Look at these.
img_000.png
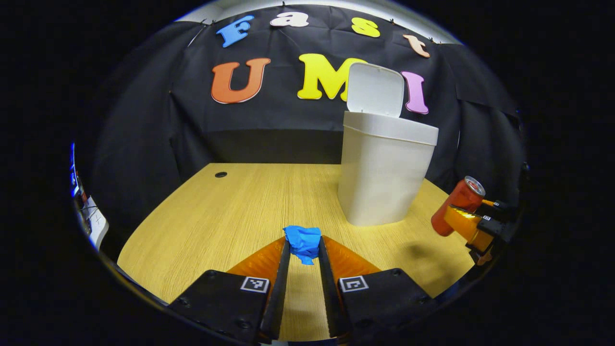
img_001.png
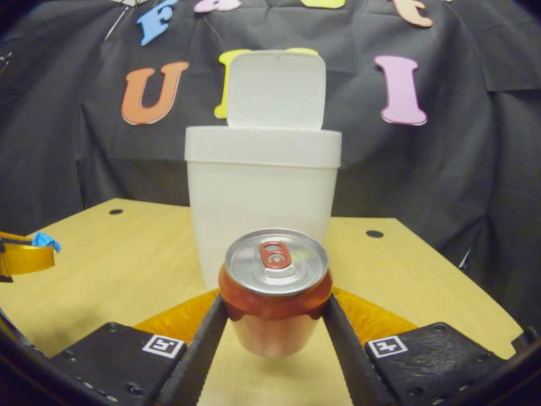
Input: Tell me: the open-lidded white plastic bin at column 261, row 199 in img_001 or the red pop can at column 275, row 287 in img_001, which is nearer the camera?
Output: The red pop can
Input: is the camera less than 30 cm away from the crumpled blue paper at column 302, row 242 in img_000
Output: Yes
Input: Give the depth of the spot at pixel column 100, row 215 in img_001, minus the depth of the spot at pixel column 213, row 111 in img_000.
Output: 12.4 cm
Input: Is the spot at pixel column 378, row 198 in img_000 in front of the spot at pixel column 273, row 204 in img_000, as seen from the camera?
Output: Yes
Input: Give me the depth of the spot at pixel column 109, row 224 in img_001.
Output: 58.3 cm
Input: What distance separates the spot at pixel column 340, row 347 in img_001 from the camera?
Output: 8.2 cm
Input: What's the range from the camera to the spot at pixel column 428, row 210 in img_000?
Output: 35.9 cm
